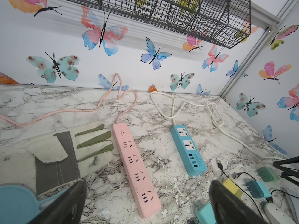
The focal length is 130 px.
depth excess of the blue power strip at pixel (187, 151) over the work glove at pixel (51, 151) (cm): 10.2
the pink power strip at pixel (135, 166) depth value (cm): 29.5
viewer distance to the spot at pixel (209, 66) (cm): 68.5
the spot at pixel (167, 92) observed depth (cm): 70.1
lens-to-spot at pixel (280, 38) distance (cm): 63.9
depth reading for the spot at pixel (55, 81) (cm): 45.9
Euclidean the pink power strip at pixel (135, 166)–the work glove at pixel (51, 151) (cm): 19.3
